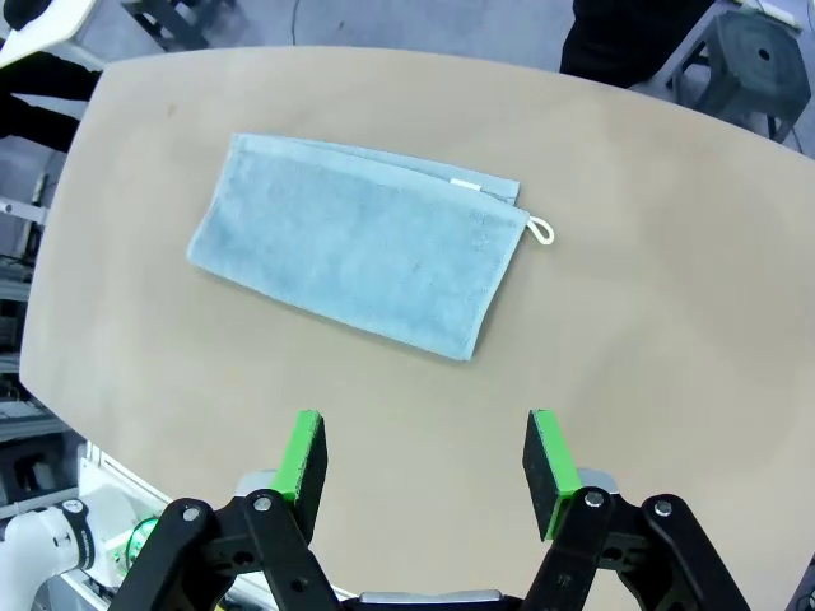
Question: Quick one: depth of the light blue towel near [363, 238]? Round it.
Answer: About 0.46 meters.

Question: Would you say the light blue towel near [363, 238] is wider than 0.08 meters? Return a boolean.
Answer: True

